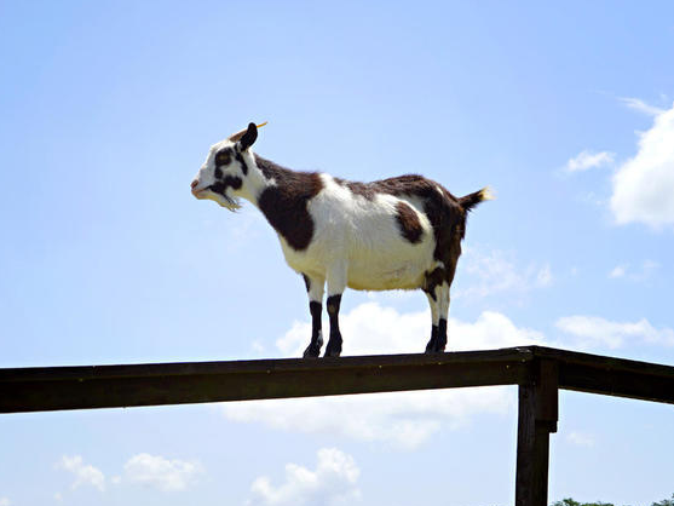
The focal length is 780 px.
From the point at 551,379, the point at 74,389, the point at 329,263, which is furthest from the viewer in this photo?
the point at 329,263

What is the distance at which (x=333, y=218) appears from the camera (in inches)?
281

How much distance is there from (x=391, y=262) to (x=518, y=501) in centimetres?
271

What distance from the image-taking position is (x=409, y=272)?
7526 millimetres

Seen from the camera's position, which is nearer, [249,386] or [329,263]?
[249,386]

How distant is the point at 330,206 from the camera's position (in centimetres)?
721

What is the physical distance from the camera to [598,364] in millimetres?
5722

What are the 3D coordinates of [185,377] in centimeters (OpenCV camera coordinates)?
(-95, 78, 492)

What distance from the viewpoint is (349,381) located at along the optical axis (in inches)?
214

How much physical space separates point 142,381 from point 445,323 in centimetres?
373

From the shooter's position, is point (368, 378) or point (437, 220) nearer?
point (368, 378)

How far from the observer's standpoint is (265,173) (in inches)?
292

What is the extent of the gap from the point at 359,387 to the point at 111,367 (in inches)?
67.3

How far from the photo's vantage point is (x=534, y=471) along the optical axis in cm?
531

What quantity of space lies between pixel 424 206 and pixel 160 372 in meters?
3.83

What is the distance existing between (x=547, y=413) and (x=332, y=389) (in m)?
1.51

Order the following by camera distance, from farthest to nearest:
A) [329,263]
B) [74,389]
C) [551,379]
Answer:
[329,263] → [551,379] → [74,389]

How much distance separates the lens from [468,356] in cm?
559

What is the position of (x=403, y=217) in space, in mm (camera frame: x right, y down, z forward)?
(635, -340, 7499)

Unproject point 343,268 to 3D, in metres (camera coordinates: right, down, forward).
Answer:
(0.05, 0.14, 7.11)

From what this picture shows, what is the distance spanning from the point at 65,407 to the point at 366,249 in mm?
3351

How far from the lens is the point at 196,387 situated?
16.3ft

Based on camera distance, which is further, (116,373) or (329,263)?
(329,263)
